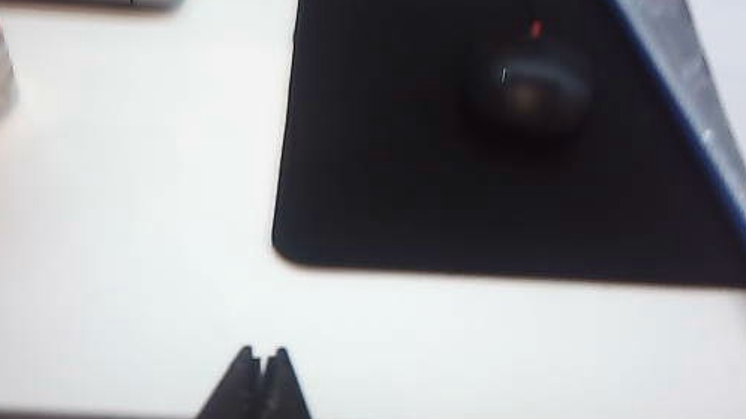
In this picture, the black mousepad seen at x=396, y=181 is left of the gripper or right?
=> right
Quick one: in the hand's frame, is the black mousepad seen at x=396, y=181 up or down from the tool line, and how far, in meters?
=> 0.099m down
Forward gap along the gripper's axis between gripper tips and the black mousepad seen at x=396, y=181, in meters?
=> 0.174m
